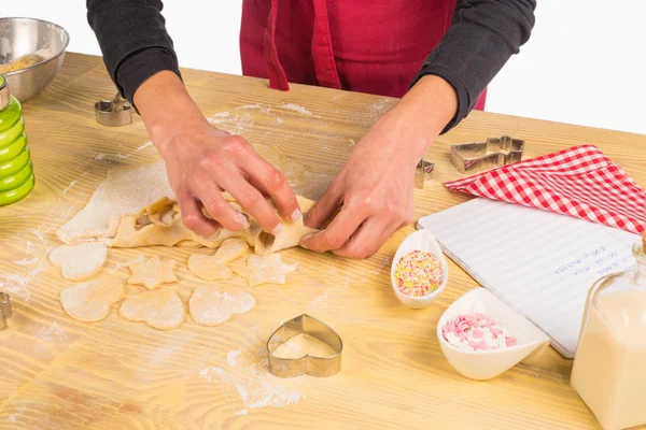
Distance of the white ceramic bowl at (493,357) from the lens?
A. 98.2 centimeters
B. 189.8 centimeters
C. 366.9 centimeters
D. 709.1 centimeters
A

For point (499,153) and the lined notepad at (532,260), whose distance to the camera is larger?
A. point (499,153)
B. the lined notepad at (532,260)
A

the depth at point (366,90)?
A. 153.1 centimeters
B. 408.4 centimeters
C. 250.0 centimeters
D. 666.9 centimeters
A

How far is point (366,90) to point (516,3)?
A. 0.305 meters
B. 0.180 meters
A

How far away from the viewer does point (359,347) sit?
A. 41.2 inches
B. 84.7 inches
A

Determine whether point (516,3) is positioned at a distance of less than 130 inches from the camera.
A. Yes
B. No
A

